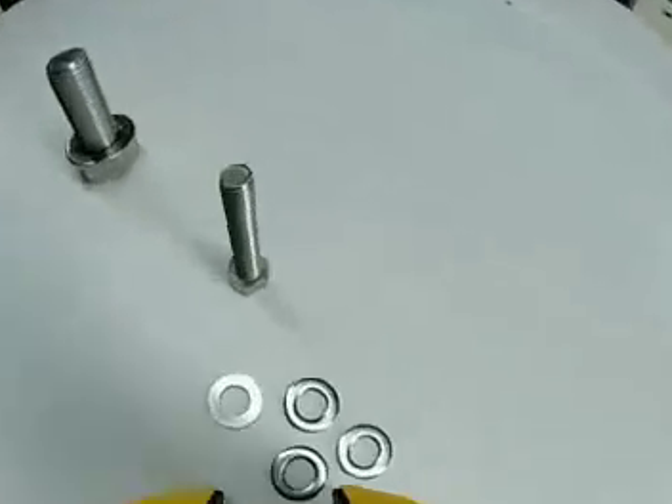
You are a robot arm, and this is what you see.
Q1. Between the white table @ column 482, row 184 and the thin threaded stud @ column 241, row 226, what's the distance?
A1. 13.4 cm

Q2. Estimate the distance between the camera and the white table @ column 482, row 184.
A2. 19.8 cm

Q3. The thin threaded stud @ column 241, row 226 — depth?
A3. 11.9 cm

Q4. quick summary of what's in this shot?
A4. Two metal bolts and four flat metal rings sit on a pale surface, with yellow gripper tips at the bottom edge.

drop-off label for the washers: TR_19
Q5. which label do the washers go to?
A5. The washers go to TR_19.

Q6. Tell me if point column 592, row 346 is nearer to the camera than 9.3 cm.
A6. no

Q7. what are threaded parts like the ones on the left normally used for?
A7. fastening parts together

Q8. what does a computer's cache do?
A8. It keeps frequently used data close at hand so it can be read faster.

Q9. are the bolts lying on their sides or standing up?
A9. Both are standing up on their heads.

